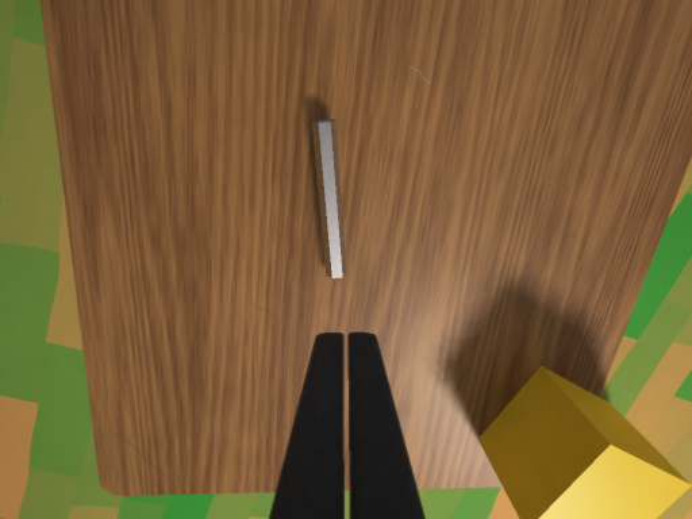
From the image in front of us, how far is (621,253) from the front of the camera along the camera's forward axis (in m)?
0.190

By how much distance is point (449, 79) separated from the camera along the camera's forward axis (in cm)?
15.5

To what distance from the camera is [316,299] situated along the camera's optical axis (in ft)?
0.594

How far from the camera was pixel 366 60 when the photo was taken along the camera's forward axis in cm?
15.0

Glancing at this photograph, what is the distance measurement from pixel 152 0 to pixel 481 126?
4.56 inches

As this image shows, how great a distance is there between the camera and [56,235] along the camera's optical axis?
6.27 inches

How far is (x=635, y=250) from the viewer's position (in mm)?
191

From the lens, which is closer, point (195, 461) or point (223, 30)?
point (223, 30)

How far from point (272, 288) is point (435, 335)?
0.242 ft

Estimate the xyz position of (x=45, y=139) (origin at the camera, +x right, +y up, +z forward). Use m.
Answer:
(-0.099, 0.039, 0.147)

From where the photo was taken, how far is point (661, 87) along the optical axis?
16.5 cm

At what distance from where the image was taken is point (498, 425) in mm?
213

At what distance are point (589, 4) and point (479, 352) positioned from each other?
13.9cm

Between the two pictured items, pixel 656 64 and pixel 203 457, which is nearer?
pixel 656 64

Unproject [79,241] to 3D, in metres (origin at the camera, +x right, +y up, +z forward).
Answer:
(-0.096, 0.007, 0.161)

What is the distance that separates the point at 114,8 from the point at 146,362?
0.128m
